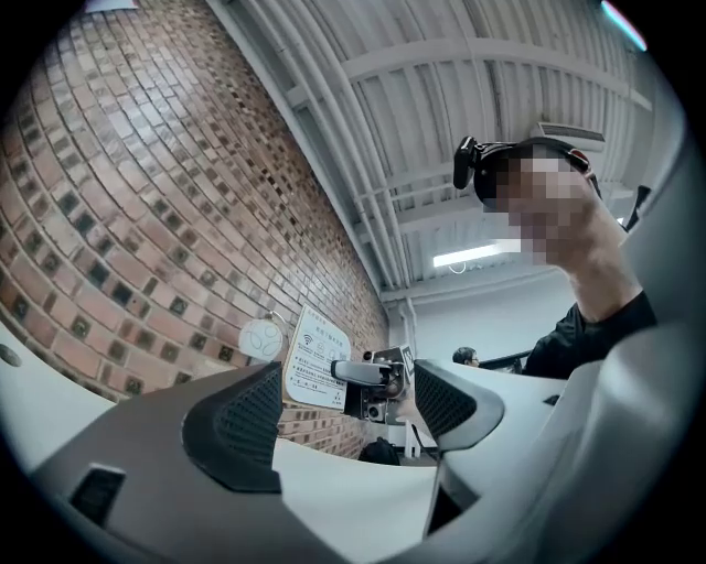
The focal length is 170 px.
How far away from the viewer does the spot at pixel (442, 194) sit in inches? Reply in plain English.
From the lens, the spot at pixel (442, 194) is about 73.7 inches away.

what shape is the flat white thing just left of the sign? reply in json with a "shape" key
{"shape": "round"}

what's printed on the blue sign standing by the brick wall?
the sign is actually white, and it has a wifi symbol and some small text printed on it.

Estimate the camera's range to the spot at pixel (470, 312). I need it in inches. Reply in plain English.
Looking through the camera, the spot at pixel (470, 312) is about 109.3 inches away.

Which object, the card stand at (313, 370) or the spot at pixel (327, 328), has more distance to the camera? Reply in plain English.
Comparing how far the card stand at (313, 370) and the spot at pixel (327, 328) are from the camera, the farther is the spot at pixel (327, 328).

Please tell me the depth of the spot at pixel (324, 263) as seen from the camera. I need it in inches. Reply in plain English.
The spot at pixel (324, 263) is at a depth of 46.7 inches.

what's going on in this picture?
a fisheye view past a gripper's dark textured jaws shows a white table by a brick wall with a sign on it, and a person with a blurred-out face wearing a headset on the right.

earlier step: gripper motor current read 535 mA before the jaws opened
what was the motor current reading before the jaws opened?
535 mA

